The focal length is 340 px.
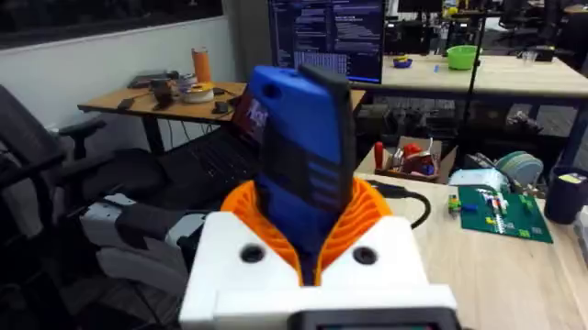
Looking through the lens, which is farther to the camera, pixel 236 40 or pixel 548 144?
pixel 236 40

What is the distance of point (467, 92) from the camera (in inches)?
76.03

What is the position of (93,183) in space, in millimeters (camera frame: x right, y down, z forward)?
(-1024, 117, 1681)

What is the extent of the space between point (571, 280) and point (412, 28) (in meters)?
4.584

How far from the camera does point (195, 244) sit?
37.1cm

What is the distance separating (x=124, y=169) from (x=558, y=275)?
188.1 cm

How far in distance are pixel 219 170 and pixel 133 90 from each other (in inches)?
62.56

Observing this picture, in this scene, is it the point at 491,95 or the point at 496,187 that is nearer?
the point at 496,187

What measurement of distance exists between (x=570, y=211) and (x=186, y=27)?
297.2cm

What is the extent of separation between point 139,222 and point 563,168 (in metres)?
0.777

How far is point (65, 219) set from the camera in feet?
1.435

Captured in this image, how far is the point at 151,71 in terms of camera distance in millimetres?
2515

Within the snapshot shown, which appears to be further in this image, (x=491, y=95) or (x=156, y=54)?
(x=156, y=54)

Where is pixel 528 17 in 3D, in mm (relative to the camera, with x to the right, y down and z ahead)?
(4180, -2592, 6074)

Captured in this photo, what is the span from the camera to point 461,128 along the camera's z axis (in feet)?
6.630

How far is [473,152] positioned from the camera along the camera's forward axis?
206.3 centimetres

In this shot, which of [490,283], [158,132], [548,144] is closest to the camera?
[490,283]

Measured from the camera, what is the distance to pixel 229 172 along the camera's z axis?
941 mm

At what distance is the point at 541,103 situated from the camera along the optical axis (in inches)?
71.12

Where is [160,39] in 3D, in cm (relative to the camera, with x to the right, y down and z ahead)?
(-108.4, -95.4, 264.8)

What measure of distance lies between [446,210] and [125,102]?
1819 millimetres

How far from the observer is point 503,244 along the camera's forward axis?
61.4cm

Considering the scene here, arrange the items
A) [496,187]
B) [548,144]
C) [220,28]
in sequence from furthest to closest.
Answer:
1. [220,28]
2. [548,144]
3. [496,187]
